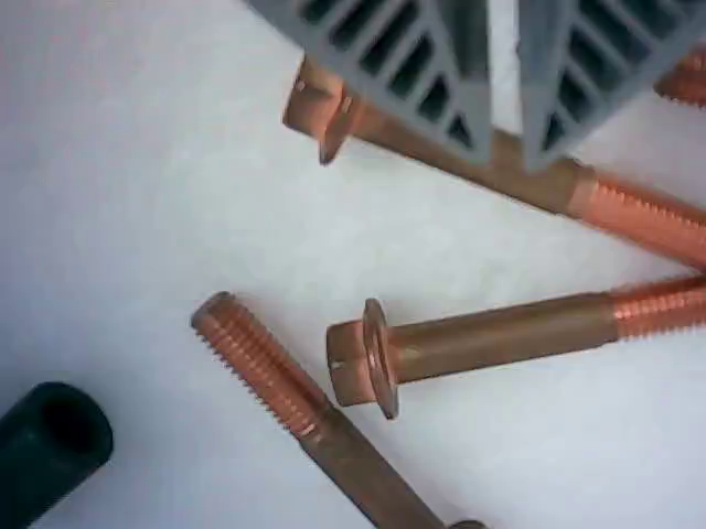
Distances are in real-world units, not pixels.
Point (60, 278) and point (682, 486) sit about 22 cm from each other.
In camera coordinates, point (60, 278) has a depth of 18 cm.
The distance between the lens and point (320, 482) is 16 cm.
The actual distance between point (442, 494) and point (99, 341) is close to 13 cm.
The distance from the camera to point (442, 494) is 16 cm.
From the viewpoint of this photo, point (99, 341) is 18 cm away.
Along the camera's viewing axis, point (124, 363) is 18 cm out.
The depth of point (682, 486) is 16 cm.
